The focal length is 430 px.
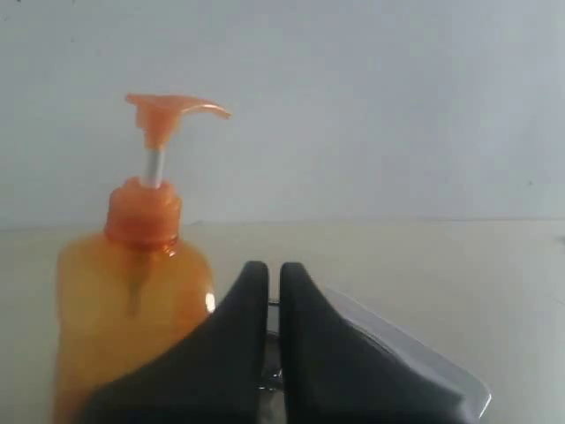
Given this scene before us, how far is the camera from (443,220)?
108.2 cm

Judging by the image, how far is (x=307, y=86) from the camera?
2.436 feet

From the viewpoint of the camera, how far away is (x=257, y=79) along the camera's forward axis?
698 mm

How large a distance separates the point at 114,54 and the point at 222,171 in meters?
0.257

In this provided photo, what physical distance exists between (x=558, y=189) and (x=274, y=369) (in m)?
1.132

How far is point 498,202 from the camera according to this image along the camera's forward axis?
1130 mm

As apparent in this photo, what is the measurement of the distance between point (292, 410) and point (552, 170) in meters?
1.290

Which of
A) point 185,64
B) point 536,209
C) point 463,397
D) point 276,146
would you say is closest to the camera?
point 463,397

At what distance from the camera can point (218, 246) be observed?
0.732 metres

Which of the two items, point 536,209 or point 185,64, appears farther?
point 536,209

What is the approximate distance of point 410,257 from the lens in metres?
0.869

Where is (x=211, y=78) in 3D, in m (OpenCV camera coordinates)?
(-0.106, -0.174, 0.664)

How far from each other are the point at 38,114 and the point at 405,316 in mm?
584

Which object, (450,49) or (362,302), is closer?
(362,302)

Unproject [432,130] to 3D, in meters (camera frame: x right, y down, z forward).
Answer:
(0.316, -0.130, 0.912)

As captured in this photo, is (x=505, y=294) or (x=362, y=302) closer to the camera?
(x=362, y=302)

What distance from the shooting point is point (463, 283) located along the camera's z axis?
0.807 metres

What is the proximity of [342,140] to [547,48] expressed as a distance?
0.489m

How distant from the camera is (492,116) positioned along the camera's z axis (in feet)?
3.115

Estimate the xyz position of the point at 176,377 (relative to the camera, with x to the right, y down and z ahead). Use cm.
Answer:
(-1.4, 2.6, 6.0)

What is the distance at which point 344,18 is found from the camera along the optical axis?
70.8cm

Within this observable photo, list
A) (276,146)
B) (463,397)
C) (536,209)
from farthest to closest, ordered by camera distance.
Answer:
(536,209) → (276,146) → (463,397)

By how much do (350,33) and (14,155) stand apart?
53.9cm
